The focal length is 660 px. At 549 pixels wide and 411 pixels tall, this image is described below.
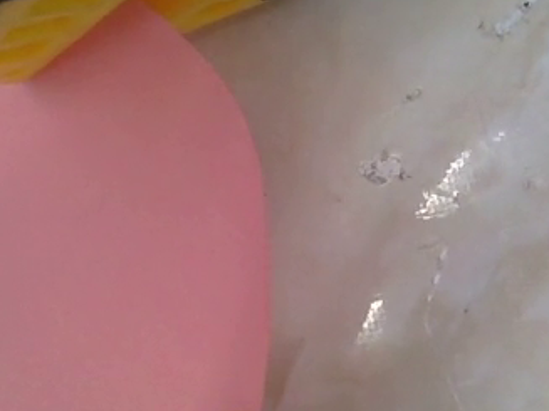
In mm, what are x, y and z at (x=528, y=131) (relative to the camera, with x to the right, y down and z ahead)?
(49, -14, 129)

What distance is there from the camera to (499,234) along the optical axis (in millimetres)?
128

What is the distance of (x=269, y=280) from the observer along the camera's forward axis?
0.136m

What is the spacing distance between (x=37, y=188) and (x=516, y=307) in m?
0.100

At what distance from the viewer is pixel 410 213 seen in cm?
13.2

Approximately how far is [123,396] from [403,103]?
3.31 inches

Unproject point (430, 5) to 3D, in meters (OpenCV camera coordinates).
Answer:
(0.032, -0.041, 0.135)

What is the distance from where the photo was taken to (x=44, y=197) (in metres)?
0.140

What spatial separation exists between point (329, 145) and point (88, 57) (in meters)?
0.052

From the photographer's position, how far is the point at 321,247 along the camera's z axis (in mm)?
136

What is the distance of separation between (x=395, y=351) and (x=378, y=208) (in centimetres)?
2.8

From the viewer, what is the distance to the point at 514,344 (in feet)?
0.413

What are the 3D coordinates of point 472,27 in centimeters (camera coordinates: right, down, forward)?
(3.9, -3.5, 13.3)

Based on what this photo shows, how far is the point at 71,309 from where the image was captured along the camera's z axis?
14.1cm

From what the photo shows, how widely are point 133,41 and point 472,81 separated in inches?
2.63

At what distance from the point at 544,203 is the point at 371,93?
40mm

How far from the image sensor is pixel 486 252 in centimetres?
12.8

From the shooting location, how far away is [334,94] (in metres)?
0.138
